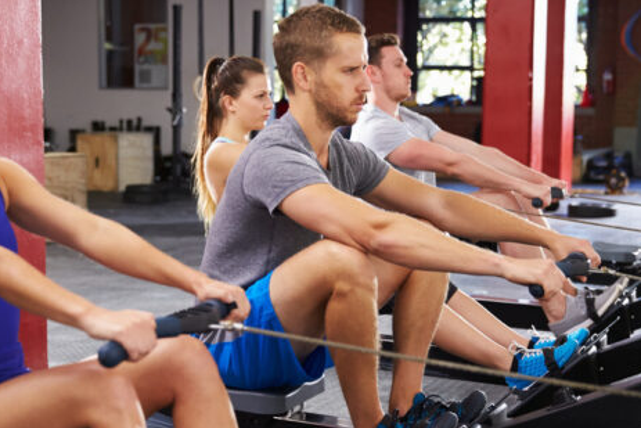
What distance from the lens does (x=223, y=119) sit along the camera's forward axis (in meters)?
3.24

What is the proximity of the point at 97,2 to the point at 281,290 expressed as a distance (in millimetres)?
11737

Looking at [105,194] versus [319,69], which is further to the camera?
[105,194]

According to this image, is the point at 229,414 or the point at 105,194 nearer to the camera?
the point at 229,414

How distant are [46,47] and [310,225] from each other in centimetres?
1225

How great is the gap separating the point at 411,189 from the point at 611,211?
623cm

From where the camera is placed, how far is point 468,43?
15.1 meters

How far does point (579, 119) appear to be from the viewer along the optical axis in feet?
48.5

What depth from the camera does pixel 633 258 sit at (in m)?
4.02

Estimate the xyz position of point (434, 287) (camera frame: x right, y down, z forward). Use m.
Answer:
(0.27, 0.18, 2.57)

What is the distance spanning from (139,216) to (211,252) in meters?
6.62

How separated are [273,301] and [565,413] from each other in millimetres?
685

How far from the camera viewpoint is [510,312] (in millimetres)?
4049

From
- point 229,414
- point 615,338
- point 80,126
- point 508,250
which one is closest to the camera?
point 229,414

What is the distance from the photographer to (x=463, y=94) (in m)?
15.3

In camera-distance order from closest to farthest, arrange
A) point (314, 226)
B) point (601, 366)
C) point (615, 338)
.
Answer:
point (314, 226) → point (601, 366) → point (615, 338)

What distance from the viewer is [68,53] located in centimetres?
1366

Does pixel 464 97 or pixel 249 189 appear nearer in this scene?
pixel 249 189

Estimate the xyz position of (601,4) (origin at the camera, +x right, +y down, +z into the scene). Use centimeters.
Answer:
(378, -281, 1448)

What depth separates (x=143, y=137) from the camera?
11.9m

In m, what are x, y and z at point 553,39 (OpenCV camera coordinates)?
(2.00, -1.49, 9.22)

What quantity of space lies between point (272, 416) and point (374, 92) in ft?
5.13

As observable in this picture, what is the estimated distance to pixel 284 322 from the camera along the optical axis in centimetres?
229
